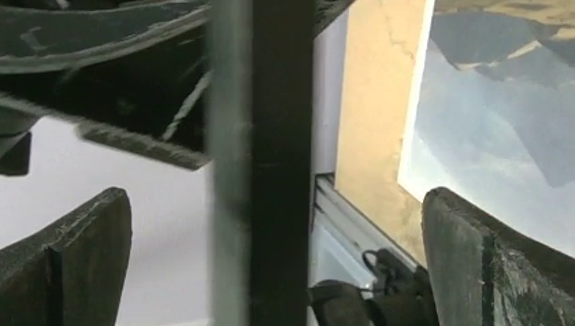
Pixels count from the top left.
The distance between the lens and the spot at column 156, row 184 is 0.803 m.
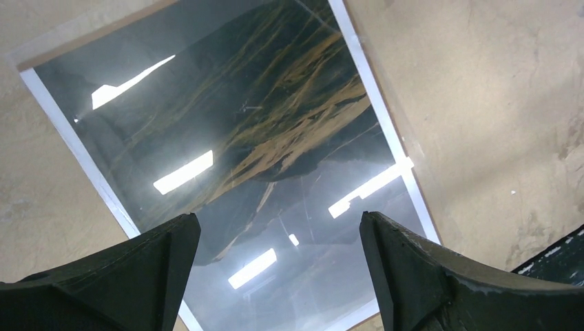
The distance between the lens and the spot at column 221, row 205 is 0.309 m.
